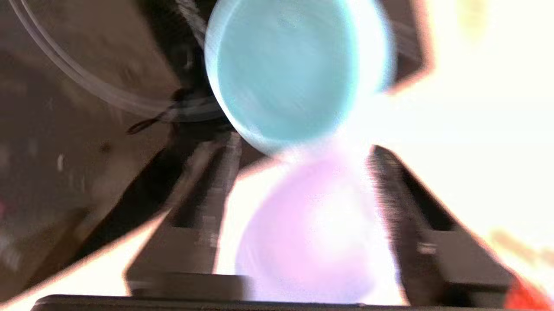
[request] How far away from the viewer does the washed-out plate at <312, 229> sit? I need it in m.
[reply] 0.315 m
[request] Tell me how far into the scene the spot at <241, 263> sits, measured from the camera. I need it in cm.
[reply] 28.9 cm
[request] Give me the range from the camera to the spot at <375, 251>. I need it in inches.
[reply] 13.4 in
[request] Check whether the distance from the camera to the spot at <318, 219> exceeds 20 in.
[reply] no
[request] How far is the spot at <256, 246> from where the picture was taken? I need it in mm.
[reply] 293 mm
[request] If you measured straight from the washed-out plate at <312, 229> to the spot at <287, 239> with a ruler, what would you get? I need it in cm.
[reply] 3.2 cm
